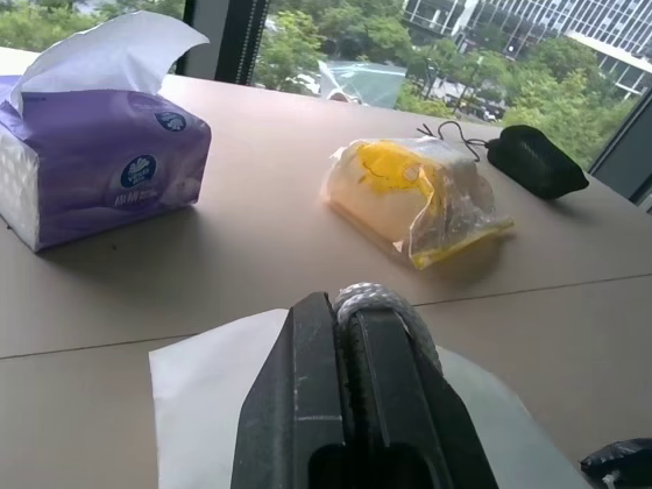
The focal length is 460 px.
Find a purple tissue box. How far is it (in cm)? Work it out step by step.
Location: (98, 160)
Edges: (61, 242), (81, 91)
Size in pixels = sqrt((81 - 61)**2 + (242 - 91)**2) = 152 px
Actual size ~ 8.3 cm
Depth = focal length * actual size / size in pixels = 460 * 8.3 / 152 = 25.1 cm
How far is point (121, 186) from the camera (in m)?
0.261
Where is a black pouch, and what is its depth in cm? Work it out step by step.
Location: (522, 151)
Edges: (500, 134), (566, 192)
Size in pixels = sqrt((566 - 500)**2 + (192 - 134)**2) = 88 px
Actual size ~ 12.3 cm
Depth = focal length * actual size / size in pixels = 460 * 12.3 / 88 = 64.3 cm
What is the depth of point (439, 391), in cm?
6.7
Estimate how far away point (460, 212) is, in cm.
40.9
